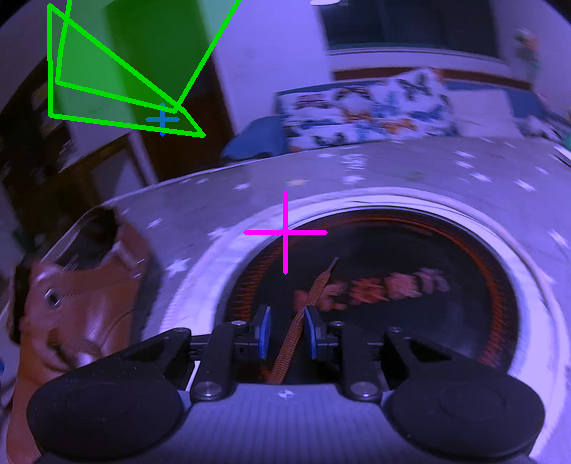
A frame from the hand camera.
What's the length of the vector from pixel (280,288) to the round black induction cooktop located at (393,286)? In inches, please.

3.3

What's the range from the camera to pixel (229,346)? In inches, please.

3.2

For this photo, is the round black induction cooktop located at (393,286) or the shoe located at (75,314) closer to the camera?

shoe

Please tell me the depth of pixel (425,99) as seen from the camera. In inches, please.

53.0

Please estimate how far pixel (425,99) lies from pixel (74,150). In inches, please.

109.7

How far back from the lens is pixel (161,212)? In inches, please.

14.8

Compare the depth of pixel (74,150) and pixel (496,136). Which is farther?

pixel (74,150)

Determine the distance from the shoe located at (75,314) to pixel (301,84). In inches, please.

77.0

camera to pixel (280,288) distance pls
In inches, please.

8.0

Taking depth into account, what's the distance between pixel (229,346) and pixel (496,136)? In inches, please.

77.6

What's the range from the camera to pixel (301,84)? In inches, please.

64.7

